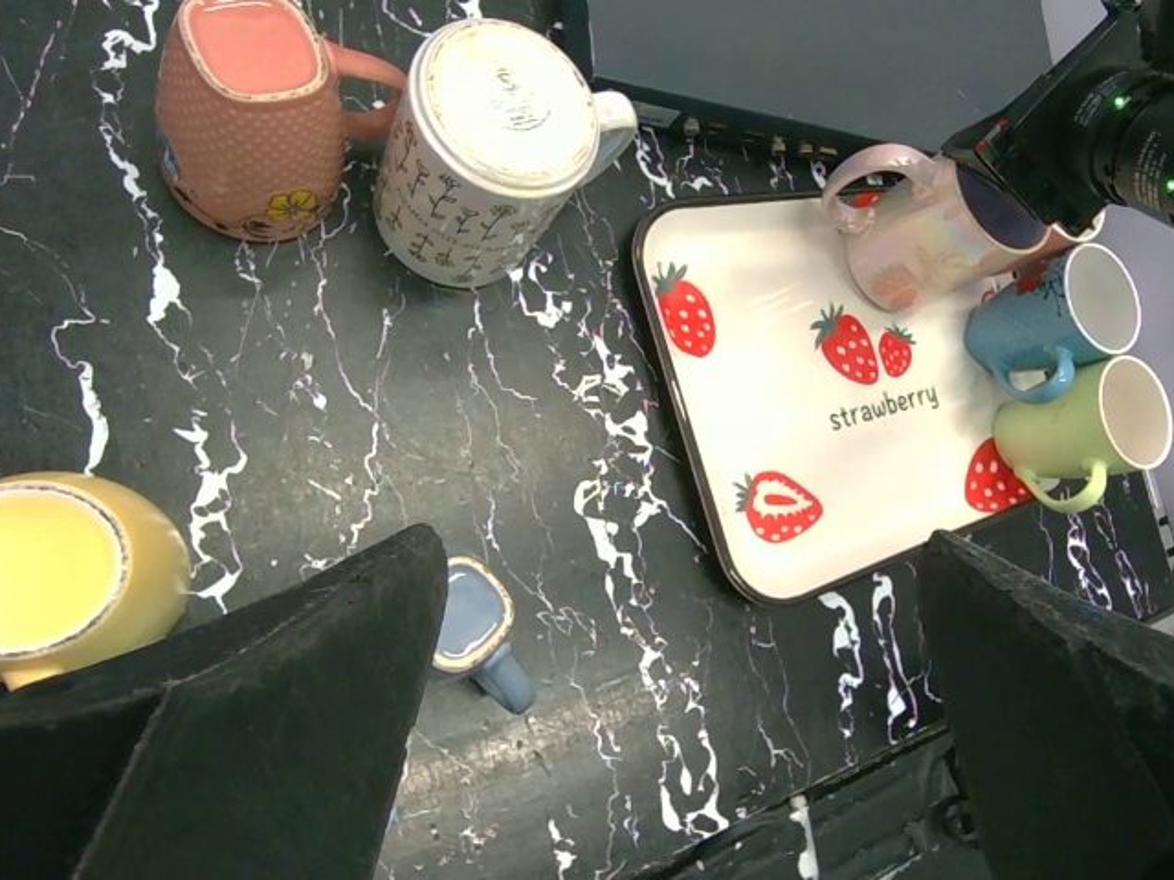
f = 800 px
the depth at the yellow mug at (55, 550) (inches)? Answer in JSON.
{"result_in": 9.9}
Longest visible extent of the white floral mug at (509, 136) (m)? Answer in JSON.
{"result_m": 0.131}
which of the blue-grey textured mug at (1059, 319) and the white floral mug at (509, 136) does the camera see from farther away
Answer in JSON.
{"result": "blue-grey textured mug"}
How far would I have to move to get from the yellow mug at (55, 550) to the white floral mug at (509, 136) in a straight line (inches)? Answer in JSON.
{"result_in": 9.0}
